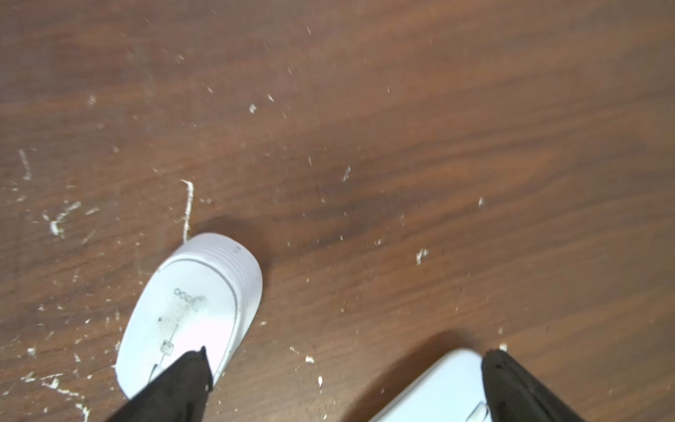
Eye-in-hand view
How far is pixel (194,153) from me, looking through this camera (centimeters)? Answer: 19.4 centimeters, roughly.
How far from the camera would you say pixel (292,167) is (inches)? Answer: That's 7.6 inches.
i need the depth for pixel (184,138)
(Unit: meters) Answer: About 0.195 meters.
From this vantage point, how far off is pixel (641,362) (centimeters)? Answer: Looks like 18.1 centimeters.
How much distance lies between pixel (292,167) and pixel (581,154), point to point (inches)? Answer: Close to 7.6 inches.
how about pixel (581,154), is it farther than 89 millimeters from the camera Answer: Yes.
